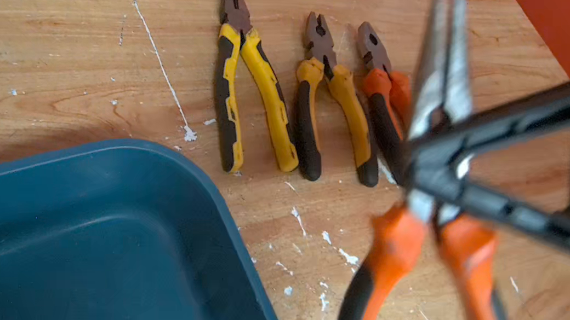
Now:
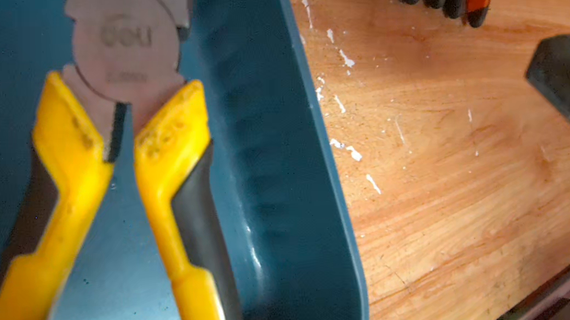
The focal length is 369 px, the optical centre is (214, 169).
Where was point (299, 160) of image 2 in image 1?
out of view
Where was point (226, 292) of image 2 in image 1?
moved
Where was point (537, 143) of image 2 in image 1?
out of view
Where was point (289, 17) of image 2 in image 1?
[251, 272]
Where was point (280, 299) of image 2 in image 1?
out of view
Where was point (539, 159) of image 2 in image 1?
out of view
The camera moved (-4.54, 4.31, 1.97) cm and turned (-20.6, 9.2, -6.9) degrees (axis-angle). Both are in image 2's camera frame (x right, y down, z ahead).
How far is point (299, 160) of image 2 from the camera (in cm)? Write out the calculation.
Match in image 1: out of view, so can't triangulate
Depth by eye ≈ 17.7 cm
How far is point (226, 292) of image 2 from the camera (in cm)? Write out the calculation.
Match in image 1: it moved, so can't triangulate
Depth by eye ≈ 7.7 cm
